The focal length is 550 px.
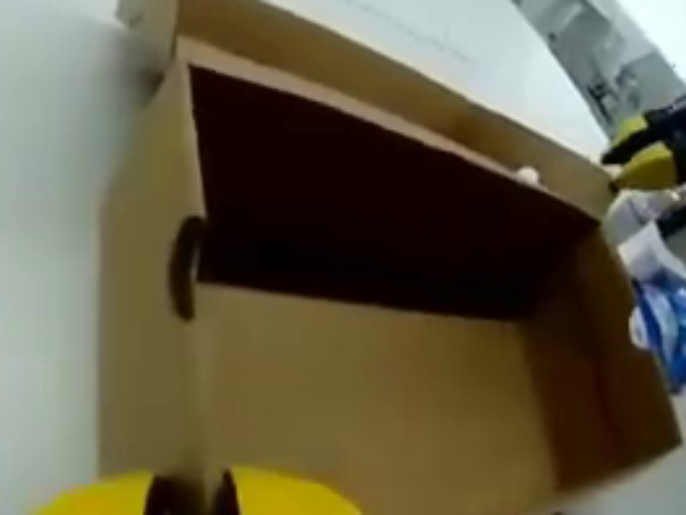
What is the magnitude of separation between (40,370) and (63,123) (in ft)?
0.405

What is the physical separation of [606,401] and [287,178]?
25.3 cm

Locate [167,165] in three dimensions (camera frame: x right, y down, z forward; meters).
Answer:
(-0.048, -0.025, 0.143)

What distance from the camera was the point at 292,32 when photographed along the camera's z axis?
0.327 metres

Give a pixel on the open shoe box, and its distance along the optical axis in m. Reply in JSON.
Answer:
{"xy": [383, 313], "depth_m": 0.275}

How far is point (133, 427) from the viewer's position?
0.136 metres

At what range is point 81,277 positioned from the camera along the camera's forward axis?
0.196 m

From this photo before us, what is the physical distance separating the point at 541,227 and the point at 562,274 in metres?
0.066

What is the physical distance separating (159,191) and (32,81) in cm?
14.6

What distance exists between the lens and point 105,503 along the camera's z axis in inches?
3.44

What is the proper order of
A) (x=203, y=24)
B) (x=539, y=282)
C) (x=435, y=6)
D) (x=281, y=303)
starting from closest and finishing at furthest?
(x=281, y=303)
(x=203, y=24)
(x=539, y=282)
(x=435, y=6)

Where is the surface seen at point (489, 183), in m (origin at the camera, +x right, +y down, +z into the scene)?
(0.071, -0.034, 0.253)

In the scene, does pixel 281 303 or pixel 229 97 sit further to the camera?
pixel 281 303

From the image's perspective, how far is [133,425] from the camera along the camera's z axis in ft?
0.448

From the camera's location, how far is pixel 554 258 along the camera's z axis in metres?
0.344

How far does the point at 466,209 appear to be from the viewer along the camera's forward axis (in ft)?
0.866

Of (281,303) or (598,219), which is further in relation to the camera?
(598,219)

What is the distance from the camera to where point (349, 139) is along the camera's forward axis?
0.665 ft
